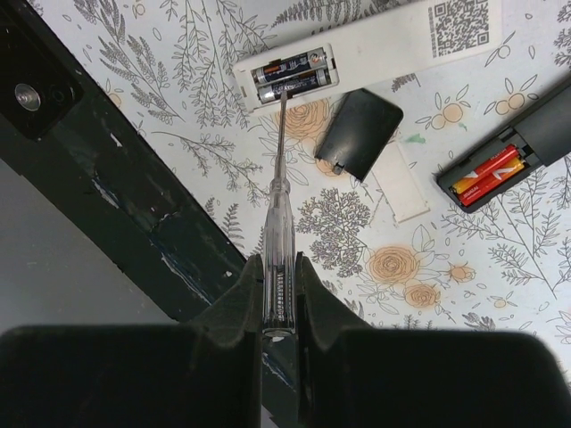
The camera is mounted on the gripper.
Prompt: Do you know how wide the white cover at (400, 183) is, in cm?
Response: About 2.4 centimetres across.

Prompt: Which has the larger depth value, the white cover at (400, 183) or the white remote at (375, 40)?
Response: The white cover, by depth.

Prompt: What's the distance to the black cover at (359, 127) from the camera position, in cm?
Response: Somewhere near 23.1 centimetres.

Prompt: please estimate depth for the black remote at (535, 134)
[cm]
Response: Roughly 21.0 centimetres from the viewpoint.

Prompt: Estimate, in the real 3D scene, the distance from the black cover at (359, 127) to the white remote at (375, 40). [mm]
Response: Just about 55 millimetres.

